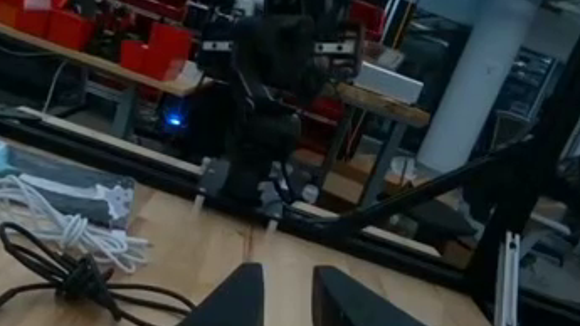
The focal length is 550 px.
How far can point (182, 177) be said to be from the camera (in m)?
0.82

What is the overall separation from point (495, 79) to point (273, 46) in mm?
5179

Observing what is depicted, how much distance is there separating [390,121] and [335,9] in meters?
1.92

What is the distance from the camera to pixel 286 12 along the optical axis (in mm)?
618

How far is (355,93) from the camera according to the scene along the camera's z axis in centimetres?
242.3

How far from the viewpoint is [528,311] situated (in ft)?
2.67

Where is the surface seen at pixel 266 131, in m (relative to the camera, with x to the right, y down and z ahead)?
(-0.033, -0.041, 0.739)

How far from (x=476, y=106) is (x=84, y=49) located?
13.011ft

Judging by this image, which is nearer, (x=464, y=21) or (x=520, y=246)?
(x=520, y=246)

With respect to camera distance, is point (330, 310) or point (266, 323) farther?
point (266, 323)

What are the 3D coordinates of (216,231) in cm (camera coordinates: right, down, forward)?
(-9.7, 8.9, 69.9)

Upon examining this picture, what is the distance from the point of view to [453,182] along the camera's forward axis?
0.79 m

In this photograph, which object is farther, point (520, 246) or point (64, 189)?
point (520, 246)

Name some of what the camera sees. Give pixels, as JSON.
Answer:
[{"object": "white cable", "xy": [68, 229]}, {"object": "black cable", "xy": [68, 288]}]

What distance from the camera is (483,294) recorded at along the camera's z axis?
0.81 metres

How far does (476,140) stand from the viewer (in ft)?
17.55

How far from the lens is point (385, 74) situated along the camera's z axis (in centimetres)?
246.8

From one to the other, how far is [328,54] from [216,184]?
0.959 feet
